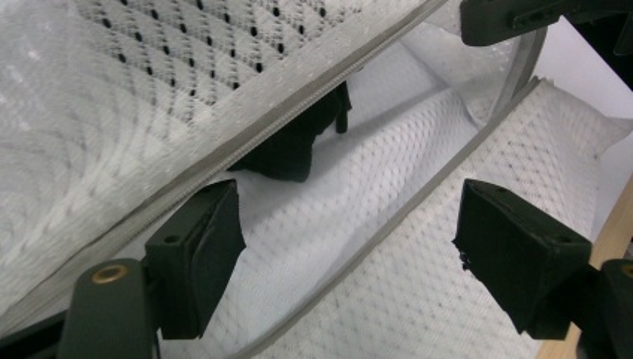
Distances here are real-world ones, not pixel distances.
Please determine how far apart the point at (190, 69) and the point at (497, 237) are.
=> 9.1 cm
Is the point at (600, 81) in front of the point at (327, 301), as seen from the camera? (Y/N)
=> N
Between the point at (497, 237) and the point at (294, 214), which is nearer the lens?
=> The point at (497, 237)
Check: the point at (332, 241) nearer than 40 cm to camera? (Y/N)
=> Y
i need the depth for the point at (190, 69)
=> 8.9 cm
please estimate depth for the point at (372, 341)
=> 15.9 cm
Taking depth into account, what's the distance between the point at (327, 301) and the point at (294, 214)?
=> 4.6 cm
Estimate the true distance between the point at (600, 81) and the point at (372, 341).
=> 35.0 cm
